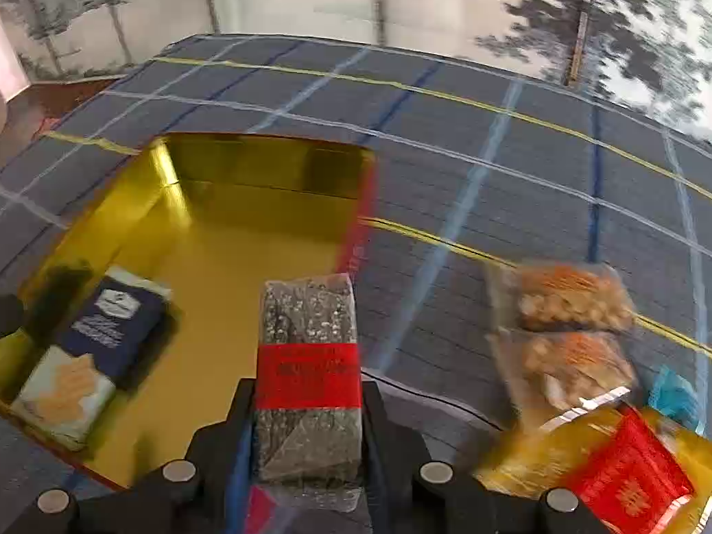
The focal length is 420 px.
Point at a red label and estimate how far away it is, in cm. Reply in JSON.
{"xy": [296, 375], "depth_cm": 10.8}
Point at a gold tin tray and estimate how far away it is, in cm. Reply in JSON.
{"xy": [208, 215], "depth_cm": 30.8}
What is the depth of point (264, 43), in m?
0.568
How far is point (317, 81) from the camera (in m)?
0.451
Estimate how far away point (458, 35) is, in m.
0.833
